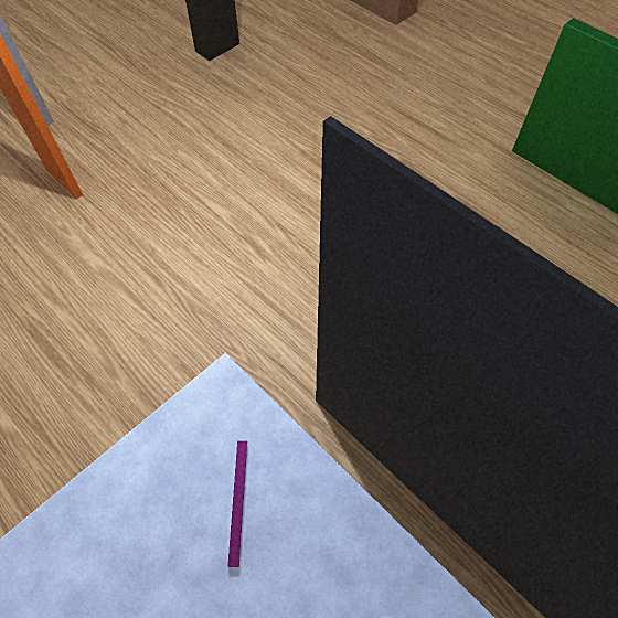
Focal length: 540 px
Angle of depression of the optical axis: 59 degrees
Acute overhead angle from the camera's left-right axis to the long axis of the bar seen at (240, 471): 90 degrees
